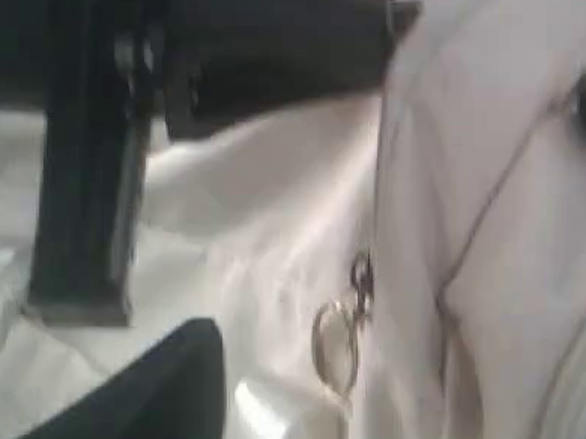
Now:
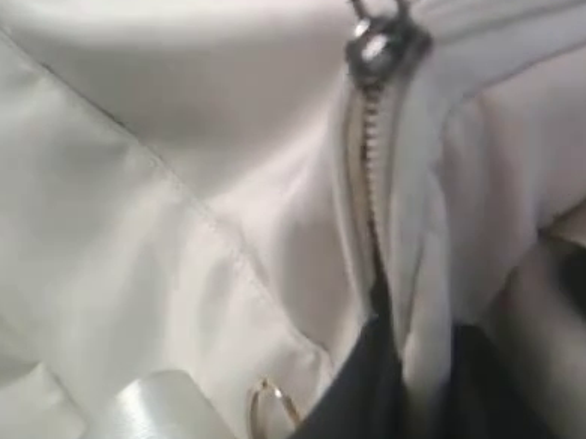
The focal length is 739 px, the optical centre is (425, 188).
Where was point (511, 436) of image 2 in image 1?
on the gripper
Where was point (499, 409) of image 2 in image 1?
on the gripper
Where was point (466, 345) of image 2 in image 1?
on the gripper
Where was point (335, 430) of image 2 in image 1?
on the gripper
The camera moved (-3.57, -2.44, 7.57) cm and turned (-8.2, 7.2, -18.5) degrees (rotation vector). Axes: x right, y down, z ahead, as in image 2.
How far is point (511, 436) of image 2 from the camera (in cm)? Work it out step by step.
In image 1: it moves with the camera, so can't triangulate
Depth ≈ 8.4 cm
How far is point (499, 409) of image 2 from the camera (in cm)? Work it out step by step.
In image 1: it moves with the camera, so can't triangulate
Depth ≈ 9.0 cm
